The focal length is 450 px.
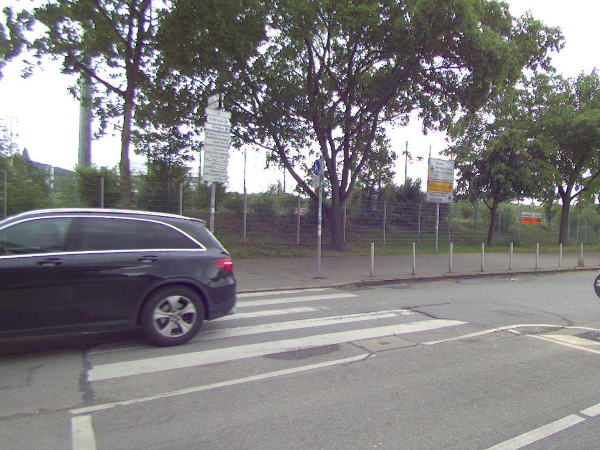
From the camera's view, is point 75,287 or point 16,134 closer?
point 75,287

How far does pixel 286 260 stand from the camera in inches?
588

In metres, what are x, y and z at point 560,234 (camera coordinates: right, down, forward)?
(18.13, 0.63, 29.21)

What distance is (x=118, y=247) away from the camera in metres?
5.56

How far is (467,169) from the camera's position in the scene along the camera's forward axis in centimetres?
2543

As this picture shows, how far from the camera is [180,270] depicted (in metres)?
5.76

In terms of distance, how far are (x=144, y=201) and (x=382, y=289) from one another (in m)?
11.7

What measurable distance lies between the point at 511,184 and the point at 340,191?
36.3 feet

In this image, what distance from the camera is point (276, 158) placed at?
21.8m

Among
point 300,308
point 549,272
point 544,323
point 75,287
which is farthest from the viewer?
point 549,272

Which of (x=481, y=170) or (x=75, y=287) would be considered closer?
(x=75, y=287)

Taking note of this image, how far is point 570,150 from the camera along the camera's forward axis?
2730cm

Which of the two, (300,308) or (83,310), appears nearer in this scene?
(83,310)

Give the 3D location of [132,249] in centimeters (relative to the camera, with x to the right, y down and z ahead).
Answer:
(-197, 28, 559)

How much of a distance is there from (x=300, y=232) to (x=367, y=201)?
5.39 meters

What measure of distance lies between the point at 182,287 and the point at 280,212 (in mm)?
16725

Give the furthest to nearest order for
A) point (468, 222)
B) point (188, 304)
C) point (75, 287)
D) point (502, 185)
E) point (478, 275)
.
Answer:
point (468, 222)
point (502, 185)
point (478, 275)
point (188, 304)
point (75, 287)

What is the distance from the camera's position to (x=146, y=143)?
19005mm

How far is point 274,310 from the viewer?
25.7ft

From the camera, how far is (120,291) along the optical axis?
220 inches

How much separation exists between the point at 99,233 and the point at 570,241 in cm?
3241

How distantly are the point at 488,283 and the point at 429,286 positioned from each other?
6.15 feet

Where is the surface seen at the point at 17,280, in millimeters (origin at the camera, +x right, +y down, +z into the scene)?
(-2920, 559, 5025)
